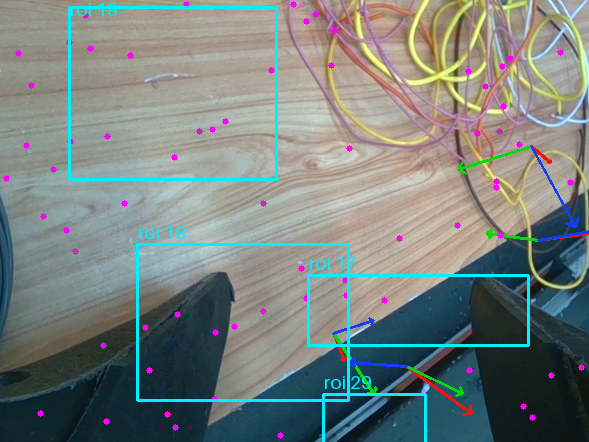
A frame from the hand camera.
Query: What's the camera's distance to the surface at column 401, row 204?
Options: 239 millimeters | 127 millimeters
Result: 239 millimeters
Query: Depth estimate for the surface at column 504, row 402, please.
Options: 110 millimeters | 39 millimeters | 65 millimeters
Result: 110 millimeters
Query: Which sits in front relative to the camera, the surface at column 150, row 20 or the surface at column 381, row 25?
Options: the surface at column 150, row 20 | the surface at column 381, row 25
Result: the surface at column 150, row 20
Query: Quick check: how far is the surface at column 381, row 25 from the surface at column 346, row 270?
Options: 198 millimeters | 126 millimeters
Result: 126 millimeters
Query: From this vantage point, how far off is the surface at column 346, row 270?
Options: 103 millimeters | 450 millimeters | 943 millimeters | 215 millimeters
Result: 215 millimeters
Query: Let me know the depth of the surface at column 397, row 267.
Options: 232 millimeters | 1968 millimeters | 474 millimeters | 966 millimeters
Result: 232 millimeters
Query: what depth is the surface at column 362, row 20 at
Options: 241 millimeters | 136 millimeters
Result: 241 millimeters
